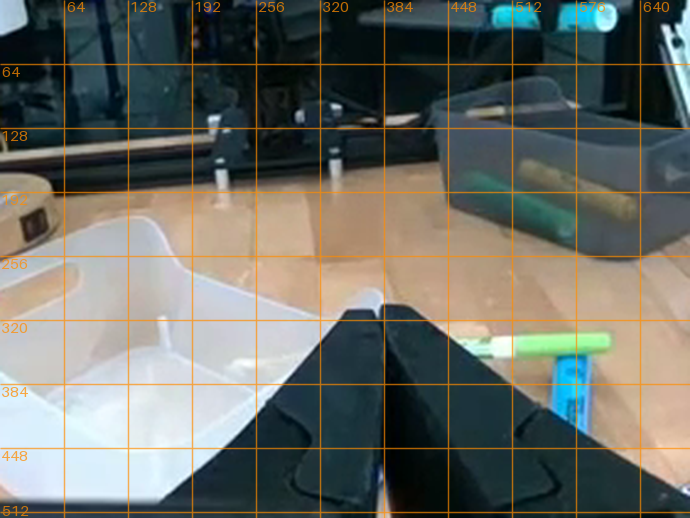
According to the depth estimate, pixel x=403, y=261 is 57.8cm from the camera.
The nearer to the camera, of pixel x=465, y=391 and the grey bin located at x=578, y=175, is pixel x=465, y=391.
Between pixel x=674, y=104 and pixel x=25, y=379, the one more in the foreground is pixel x=25, y=379.
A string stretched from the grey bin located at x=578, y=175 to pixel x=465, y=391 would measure 49.8cm.
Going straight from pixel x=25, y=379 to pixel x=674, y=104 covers 61.5cm.
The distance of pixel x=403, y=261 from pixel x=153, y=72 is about 291.0cm.
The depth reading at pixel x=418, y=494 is 8.5cm.
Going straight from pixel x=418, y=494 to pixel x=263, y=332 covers 32.2cm.
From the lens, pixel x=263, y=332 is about 40.2cm away.
